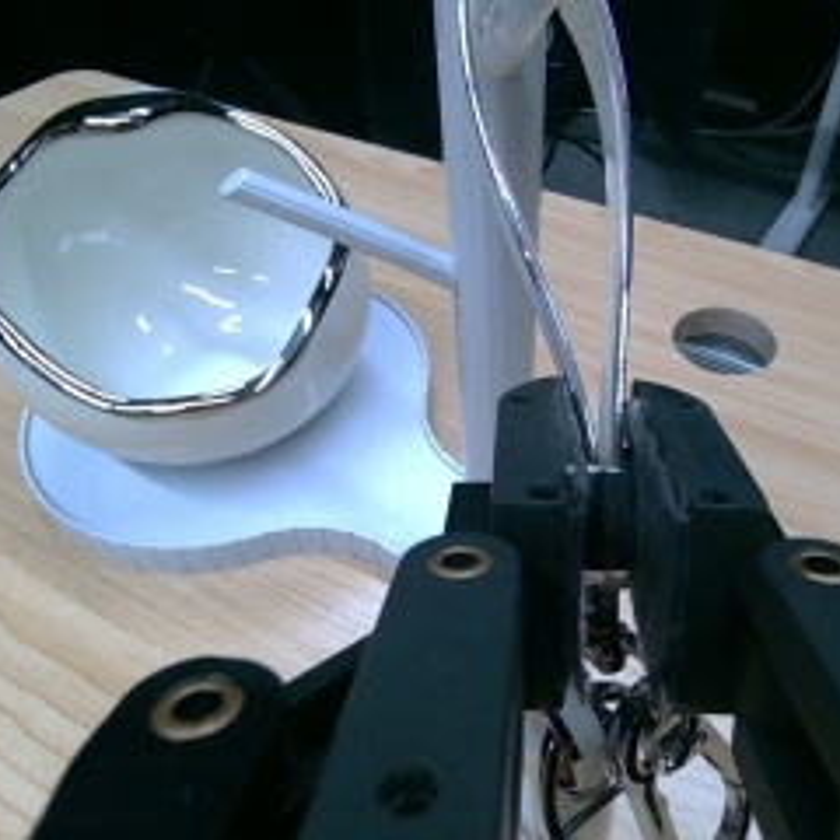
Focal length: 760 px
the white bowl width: 13.3 centimeters
